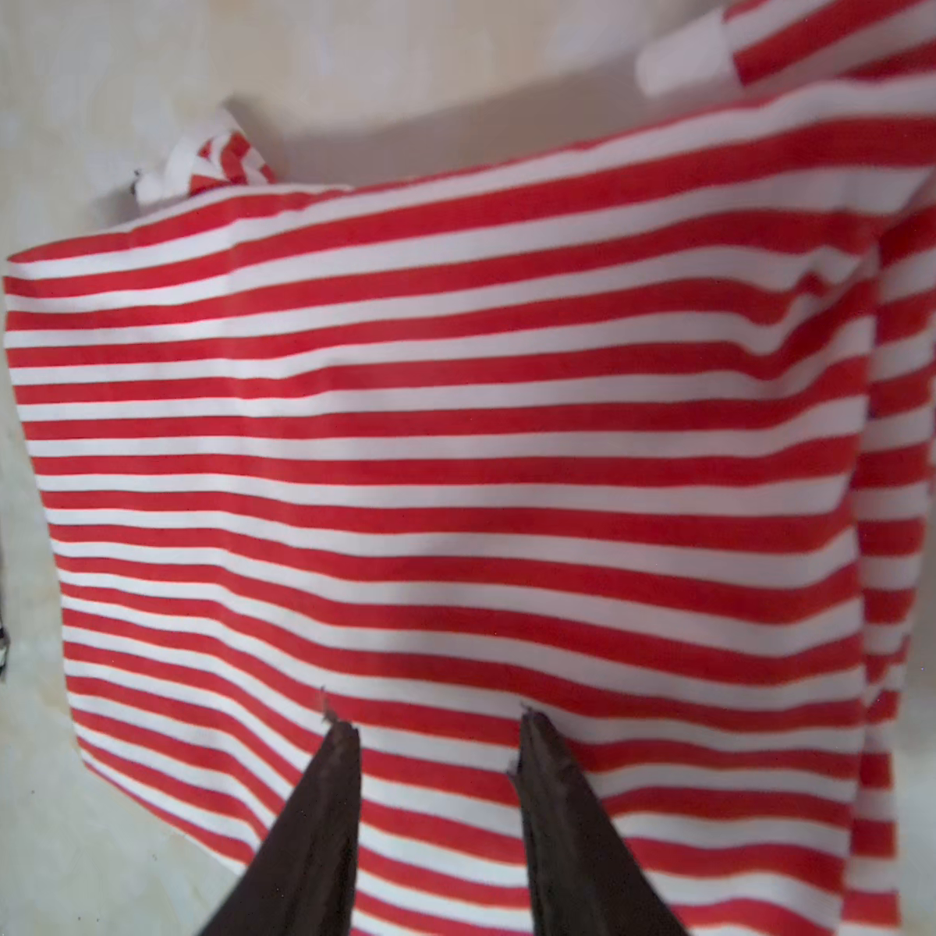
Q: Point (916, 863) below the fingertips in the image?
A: Yes.
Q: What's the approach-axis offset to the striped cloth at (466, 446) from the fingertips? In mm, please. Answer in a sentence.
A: For the fingertips to be even with the striped cloth at (466, 446), the arm must advance 33 mm.
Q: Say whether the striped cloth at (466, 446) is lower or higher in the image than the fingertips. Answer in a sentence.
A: The striped cloth at (466, 446) is higher in the image.
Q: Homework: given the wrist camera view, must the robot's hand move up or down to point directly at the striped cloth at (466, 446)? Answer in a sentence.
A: In the wrist camera frame, the gripper points at the striped cloth at (466, 446) by going up.
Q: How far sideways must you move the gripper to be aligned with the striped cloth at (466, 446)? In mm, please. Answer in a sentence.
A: To be in line with the striped cloth at (466, 446), the fingertips should slide 7 mm right.
